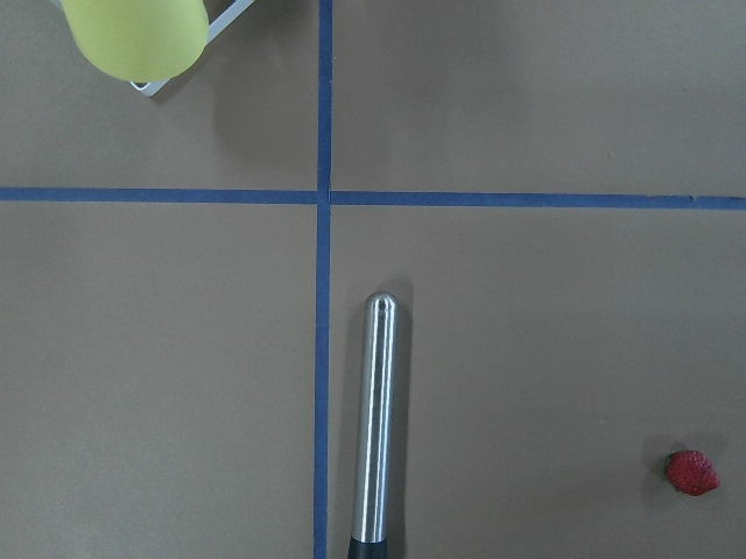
The metal rod located at <371, 483> appears at a camera distance of thirty-eight centimetres.
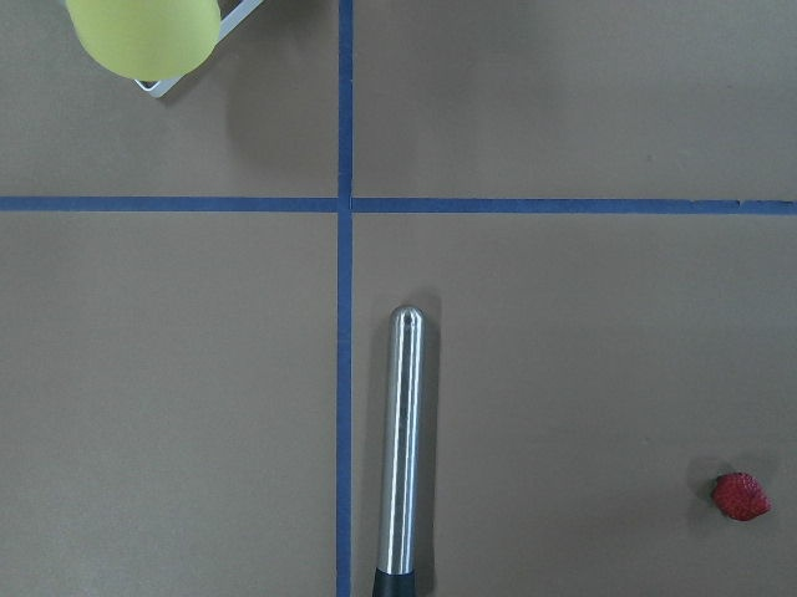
The strawberry located at <740, 496> appears at a camera distance of thirty-seven centimetres.
